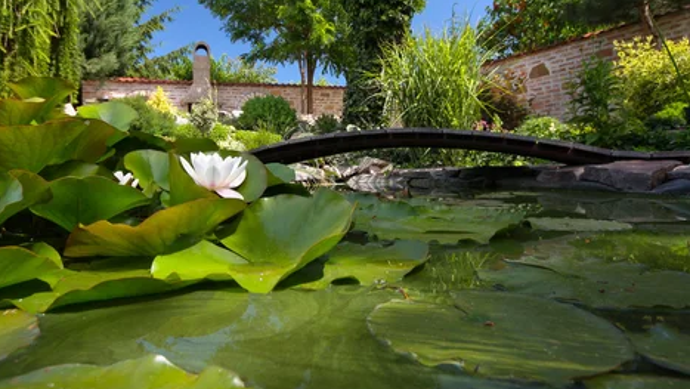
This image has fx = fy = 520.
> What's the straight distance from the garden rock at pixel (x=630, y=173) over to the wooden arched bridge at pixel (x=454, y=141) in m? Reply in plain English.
distance from the garden rock at pixel (x=630, y=173) to the wooden arched bridge at pixel (x=454, y=141) is roughly 0.87 m
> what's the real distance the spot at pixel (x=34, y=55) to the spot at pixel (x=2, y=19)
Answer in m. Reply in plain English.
The direct distance between the spot at pixel (x=34, y=55) and the spot at pixel (x=2, y=19) works out to 0.27 m.
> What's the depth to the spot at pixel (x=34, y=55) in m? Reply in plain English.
Measured from the camera, the spot at pixel (x=34, y=55) is 3.42 m away.
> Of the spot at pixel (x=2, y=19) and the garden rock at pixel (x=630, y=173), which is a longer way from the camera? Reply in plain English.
In terms of distance to the camera, between the spot at pixel (x=2, y=19) and the garden rock at pixel (x=630, y=173) the larger belongs to the spot at pixel (x=2, y=19).
